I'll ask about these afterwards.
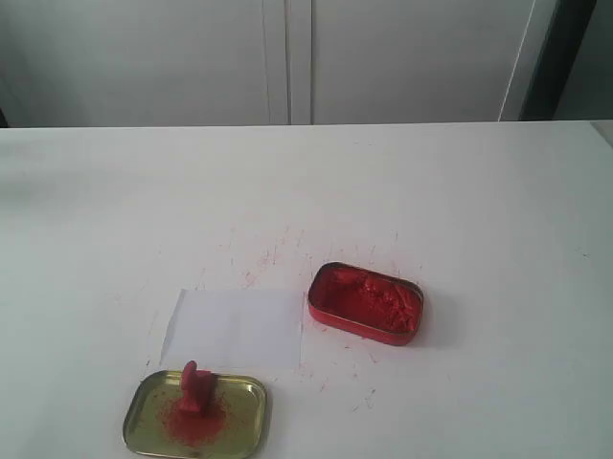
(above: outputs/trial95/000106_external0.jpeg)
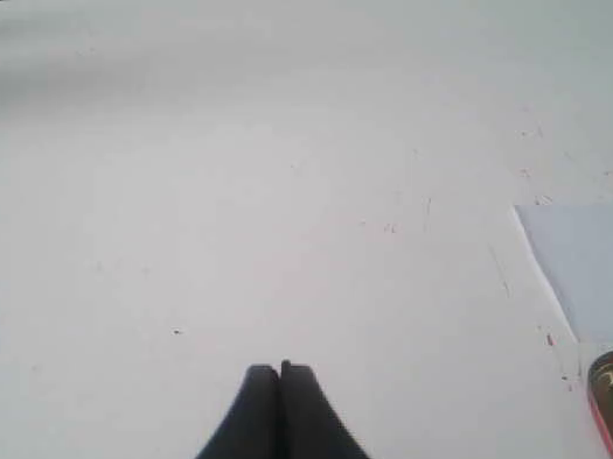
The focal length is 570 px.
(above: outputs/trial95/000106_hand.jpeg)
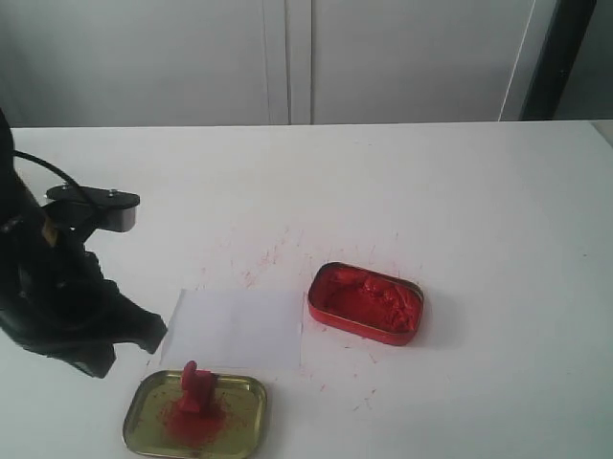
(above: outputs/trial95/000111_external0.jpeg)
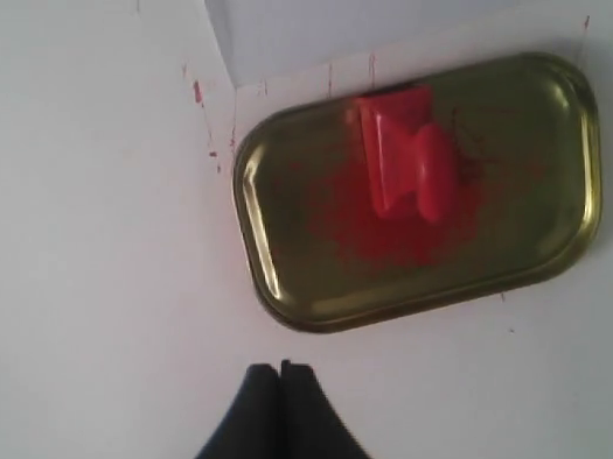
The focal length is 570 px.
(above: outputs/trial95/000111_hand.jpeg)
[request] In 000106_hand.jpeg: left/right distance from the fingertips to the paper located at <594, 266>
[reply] In the left-right direction, the paper located at <594, 266> is displaced from the claw by 17.5 centimetres right.
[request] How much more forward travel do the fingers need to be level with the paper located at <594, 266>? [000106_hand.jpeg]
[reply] The forward distance from the fingertips along the approach axis to the paper located at <594, 266> is 19.4 centimetres.
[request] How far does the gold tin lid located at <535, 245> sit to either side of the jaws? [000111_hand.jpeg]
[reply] The lateral offset of the gold tin lid located at <535, 245> from the gripper fingertips is 10.0 centimetres right.
